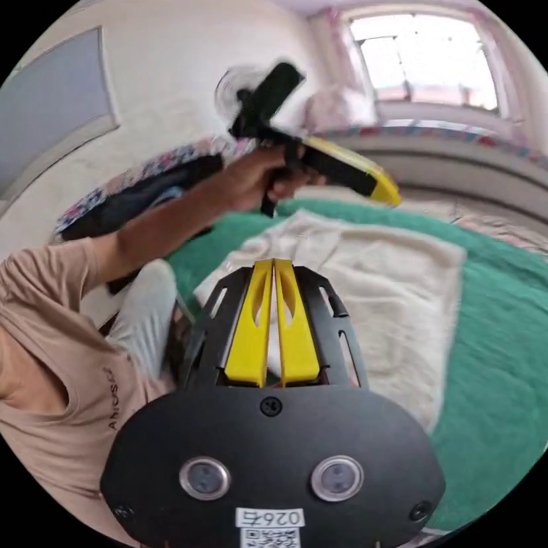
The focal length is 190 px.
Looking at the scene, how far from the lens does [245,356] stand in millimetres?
67

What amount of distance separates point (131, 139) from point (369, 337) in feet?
6.255

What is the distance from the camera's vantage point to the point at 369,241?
0.525 meters

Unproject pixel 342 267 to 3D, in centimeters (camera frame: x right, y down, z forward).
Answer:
(18.6, -1.7, 48.8)

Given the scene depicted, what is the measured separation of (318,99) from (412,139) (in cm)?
179.7

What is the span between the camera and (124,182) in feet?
3.261

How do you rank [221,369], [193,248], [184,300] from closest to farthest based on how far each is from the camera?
1. [221,369]
2. [184,300]
3. [193,248]

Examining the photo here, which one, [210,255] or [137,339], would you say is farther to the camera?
[210,255]

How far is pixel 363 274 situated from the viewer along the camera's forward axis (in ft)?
1.441

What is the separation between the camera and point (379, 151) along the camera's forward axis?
1077 millimetres

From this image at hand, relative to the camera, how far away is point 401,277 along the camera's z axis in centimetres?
38.4

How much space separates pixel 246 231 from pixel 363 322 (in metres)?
0.714

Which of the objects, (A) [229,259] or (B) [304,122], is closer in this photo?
(A) [229,259]

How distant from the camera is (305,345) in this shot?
7.0cm

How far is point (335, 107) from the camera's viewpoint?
1720 millimetres

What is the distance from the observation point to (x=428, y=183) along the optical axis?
0.963 meters

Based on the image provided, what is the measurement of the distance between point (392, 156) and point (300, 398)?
1.588 m

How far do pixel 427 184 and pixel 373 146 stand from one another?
0.501 metres

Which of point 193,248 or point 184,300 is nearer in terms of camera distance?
point 184,300

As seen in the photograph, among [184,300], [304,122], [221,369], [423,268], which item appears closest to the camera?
[221,369]

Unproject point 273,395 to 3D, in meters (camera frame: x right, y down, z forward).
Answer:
(0.000, 0.036, 0.049)

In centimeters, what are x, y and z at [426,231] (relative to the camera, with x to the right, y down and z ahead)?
(51.6, -13.8, 49.2)

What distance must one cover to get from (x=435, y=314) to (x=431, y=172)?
1.276 metres
